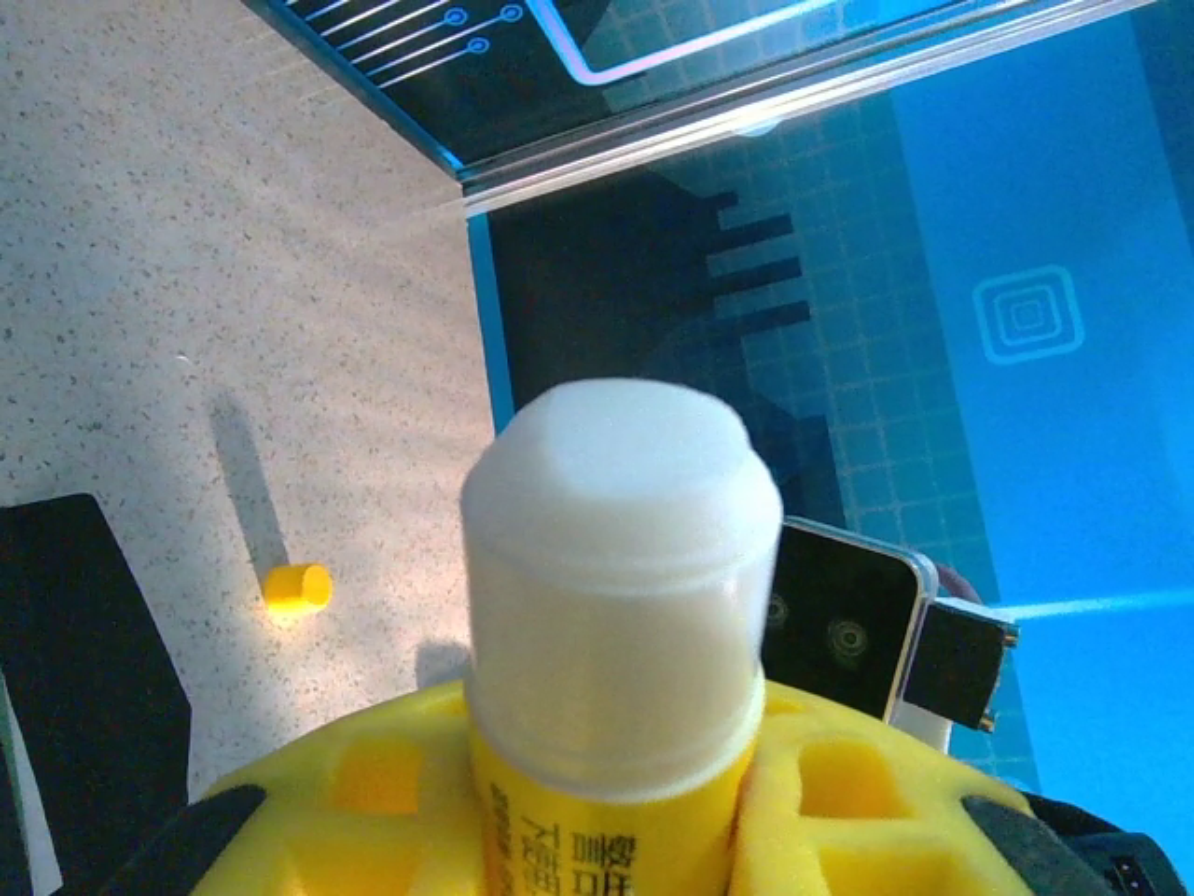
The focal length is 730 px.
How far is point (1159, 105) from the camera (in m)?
0.590
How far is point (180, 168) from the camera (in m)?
0.377
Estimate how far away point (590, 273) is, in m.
0.750
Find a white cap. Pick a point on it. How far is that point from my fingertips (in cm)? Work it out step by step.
Where the fingertips would meet: pixel (606, 713), depth ≈ 9.3 cm
White cap: pixel (624, 512), depth ≈ 4.4 cm
Ahead = object depth - fingertip depth = 4.4 - 9.3 = -4.9 cm
Right of the fingertips ≈ 0.0 cm
Down from the fingertips ≈ -3.0 cm
Straight-line distance = sqrt(ahead^2 + right^2 + down^2) = sqrt((-4.9)^2 + 0.0^2 + (-3.0)^2) = 5.7 cm
